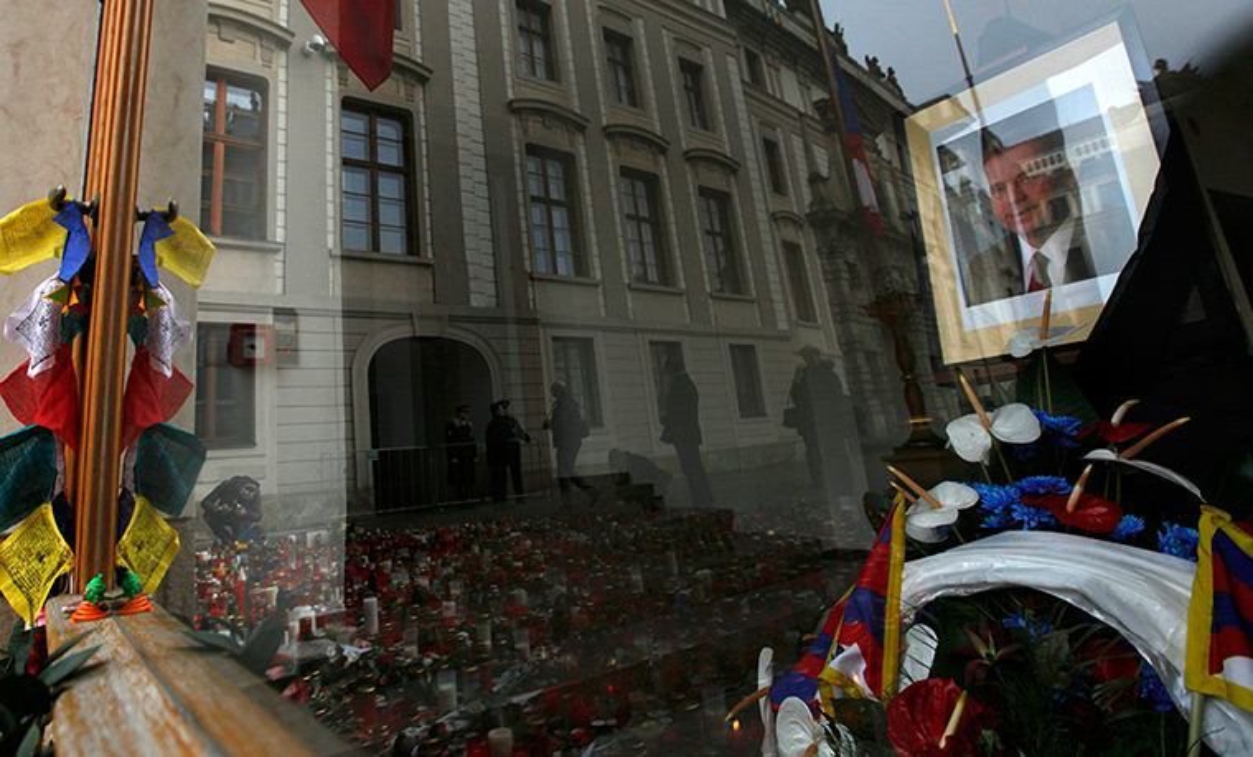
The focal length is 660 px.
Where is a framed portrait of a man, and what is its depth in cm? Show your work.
Position in the image: (1034, 192)
Edges: (958, 360), (1107, 23)
Size in pixels = √((1107 - 958)² + (360 - 23)²) = 368 px
Real size ≈ 71.3 cm
Distance from the camera = focal length · real size / size in pixels = 660 · 71.3 / 368 = 127.9 cm
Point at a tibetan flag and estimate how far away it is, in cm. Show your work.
Position in the image: (858, 627)
Edges: (811, 701), (904, 500)
Size in pixels = √((904 - 811)² + (701 - 500)²) = 221 px
Real size ≈ 23.6 cm
Distance from the camera = focal length · real size / size in pixels = 660 · 23.6 / 221 = 70.5 cm
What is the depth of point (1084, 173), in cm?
120.9
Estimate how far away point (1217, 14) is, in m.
1.003
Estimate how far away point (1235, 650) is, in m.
0.567
